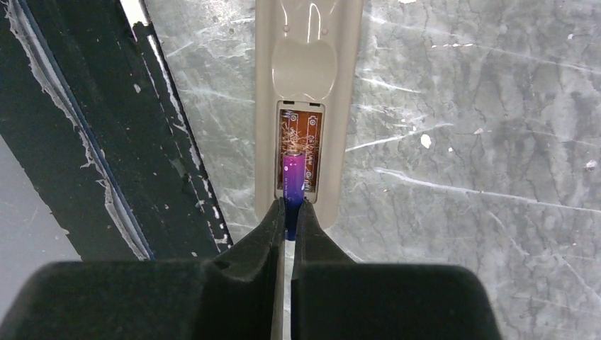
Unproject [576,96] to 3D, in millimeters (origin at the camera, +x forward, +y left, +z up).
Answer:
(160, -142, 38)

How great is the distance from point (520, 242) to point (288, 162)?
0.166m

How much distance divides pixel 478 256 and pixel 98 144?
25.5cm

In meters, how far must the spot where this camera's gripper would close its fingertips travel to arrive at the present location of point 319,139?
0.039

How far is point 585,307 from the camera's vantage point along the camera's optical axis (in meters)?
0.216

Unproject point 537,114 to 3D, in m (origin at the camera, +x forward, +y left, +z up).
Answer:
(0.164, -0.125, 0.029)

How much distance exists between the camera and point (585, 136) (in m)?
0.167

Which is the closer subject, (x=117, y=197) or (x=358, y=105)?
(x=358, y=105)

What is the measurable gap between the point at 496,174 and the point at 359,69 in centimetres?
10.2

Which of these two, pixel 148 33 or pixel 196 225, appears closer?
pixel 148 33

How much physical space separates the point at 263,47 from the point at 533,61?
13.6 centimetres

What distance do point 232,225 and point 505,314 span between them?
20.8 centimetres

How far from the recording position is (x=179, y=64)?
168 mm

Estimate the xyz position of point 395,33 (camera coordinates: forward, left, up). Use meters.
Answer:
(0.154, -0.045, 0.068)

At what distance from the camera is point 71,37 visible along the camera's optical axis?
165 mm

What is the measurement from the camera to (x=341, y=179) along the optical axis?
179 millimetres

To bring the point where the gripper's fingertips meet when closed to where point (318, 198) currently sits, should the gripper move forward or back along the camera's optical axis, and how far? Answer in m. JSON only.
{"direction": "forward", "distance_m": 0.029}

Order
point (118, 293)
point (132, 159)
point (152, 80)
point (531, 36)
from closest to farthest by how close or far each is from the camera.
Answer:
point (118, 293) → point (531, 36) → point (152, 80) → point (132, 159)

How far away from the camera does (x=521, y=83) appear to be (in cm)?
15.9

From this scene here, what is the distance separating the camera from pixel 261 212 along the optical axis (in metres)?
0.200

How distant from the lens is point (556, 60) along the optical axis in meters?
0.153

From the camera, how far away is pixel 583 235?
19.2cm

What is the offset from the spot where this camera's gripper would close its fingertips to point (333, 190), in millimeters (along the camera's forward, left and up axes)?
(31, -22, 6)

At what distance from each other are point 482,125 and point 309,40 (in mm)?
106

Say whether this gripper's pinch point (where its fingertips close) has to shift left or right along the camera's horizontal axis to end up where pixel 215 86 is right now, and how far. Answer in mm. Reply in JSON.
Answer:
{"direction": "left", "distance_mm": 45}

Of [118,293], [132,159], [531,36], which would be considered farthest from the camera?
[132,159]

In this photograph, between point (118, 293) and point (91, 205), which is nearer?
point (118, 293)
